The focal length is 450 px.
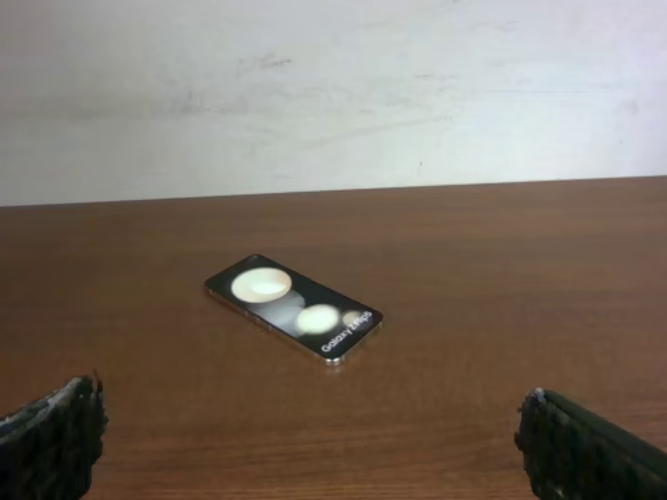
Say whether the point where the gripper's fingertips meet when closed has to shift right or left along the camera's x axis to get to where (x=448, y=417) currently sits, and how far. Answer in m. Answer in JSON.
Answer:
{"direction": "right", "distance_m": 0.078}

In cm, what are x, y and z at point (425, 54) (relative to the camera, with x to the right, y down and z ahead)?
(11.0, -23.3, 54.0)

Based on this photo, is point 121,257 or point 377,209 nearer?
point 121,257

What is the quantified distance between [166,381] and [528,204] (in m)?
0.461

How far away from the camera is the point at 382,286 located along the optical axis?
425 mm

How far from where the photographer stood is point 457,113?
577 mm

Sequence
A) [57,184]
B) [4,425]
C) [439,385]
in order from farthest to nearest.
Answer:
[57,184]
[439,385]
[4,425]

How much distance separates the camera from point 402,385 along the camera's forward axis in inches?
12.62

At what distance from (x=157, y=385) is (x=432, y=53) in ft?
1.531

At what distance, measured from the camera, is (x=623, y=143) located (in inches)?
23.78

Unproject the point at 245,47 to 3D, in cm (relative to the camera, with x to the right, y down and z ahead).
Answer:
(-10.4, -23.9, 52.9)

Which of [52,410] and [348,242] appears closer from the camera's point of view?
[52,410]

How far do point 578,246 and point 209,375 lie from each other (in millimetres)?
389

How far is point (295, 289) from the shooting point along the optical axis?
414mm

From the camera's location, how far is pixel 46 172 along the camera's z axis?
0.596m

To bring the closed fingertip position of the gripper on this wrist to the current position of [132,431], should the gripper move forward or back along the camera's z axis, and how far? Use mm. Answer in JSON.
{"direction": "forward", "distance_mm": 197}

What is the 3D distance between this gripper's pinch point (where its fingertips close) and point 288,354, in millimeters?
262

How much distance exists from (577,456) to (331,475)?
210 millimetres

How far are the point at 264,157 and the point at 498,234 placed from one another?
307 mm

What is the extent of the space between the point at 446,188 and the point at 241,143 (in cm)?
28.2

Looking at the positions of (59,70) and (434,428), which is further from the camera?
(59,70)

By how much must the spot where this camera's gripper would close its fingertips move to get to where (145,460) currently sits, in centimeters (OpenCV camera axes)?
(-11.3, 9.6, 17.9)

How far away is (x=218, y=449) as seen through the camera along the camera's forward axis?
0.279 meters

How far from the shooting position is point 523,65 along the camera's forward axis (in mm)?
551

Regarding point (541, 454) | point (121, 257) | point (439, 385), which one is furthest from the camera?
point (121, 257)

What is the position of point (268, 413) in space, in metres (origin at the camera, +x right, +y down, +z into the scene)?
(-0.044, 0.110, 0.303)

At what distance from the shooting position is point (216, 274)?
440mm
